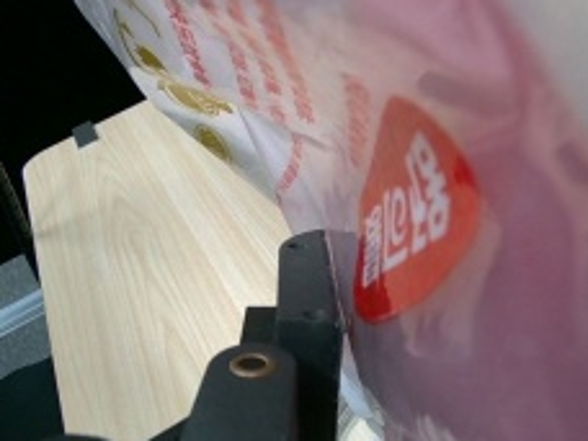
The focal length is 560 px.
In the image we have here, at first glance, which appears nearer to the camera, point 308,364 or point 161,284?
point 308,364

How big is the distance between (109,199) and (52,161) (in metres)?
0.121

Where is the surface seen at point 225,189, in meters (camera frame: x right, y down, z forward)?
(-0.049, -0.022, 0.405)

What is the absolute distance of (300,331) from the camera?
8.2cm

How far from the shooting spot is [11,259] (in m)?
1.365

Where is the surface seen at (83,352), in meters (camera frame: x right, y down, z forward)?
(-0.121, 0.076, 0.322)

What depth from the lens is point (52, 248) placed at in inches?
16.28

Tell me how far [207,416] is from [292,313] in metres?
0.025

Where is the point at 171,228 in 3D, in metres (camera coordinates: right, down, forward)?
(-0.084, 0.006, 0.388)

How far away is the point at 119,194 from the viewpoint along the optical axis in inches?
17.41

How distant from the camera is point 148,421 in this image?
10.71 inches

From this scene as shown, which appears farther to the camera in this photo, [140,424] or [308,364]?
[140,424]

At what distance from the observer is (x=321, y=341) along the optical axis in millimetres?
82

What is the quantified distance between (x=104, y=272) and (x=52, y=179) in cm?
16.4

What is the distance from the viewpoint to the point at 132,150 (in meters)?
0.493

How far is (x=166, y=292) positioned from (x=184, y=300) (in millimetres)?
16

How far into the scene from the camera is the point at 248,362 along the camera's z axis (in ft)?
0.246

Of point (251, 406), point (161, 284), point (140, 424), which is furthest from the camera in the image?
point (161, 284)

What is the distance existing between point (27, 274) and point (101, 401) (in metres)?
1.303

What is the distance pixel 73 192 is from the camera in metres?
0.469

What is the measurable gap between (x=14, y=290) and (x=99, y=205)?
114.1cm

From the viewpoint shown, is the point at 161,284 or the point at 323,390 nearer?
the point at 323,390

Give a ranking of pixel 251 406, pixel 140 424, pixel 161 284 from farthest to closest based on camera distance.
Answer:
pixel 161 284 > pixel 140 424 > pixel 251 406
